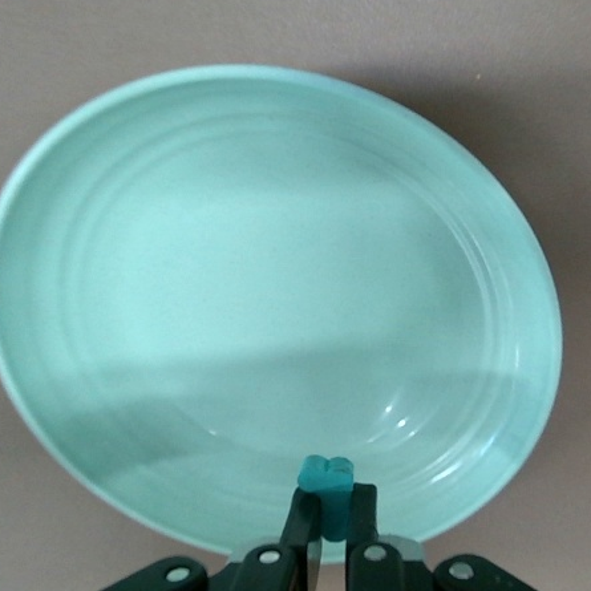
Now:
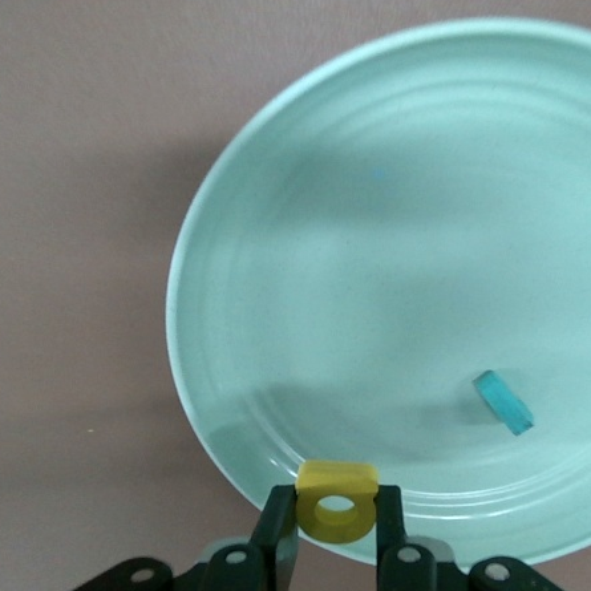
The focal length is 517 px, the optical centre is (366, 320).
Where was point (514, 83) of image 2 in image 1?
[289, 118]
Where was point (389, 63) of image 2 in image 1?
[153, 102]
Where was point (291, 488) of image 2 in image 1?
on the gripper
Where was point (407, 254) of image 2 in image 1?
[219, 274]
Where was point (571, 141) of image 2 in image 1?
[360, 173]
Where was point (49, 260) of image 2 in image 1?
out of view
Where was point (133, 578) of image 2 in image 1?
on the gripper
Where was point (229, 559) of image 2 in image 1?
on the gripper
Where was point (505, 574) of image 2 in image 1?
on the gripper
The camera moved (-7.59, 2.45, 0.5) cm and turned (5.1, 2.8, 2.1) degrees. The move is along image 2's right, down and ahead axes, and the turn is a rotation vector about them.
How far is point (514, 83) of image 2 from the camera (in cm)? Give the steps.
Match in image 1: (289, 118)
Lens distortion: small
With the camera's turn undone = (289, 118) rotated by (-5.1, -2.8, -2.1) degrees = (259, 171)
Shift in x = 259 - 514 = -255 px
Pixels from centre = 259 - 366 = -107 px
Depth = (focal length * move right - pixels from centre * move ahead) / shift = (517 * (-7.59) - (-107) * 0.5) / (-255) = (-3924.03 - (-53.5)) / (-255) = -3870.53 / (-255) = 15.2 cm
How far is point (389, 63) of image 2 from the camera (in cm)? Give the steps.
Match in image 1: (153, 102)
Lens distortion: small
With the camera's turn undone = (153, 102) rotated by (-5.1, -2.8, -2.1) degrees = (123, 159)
Shift in x = 123 - 389 = -266 px
Pixels from centre = 123 - 366 = -243 px
Depth = (focal length * move right - pixels from centre * move ahead) / shift = (517 * (-7.59) - (-243) * 0.5) / (-266) = (-3924.03 - (-121.5)) / (-266) = -3802.53 / (-266) = 14.3 cm
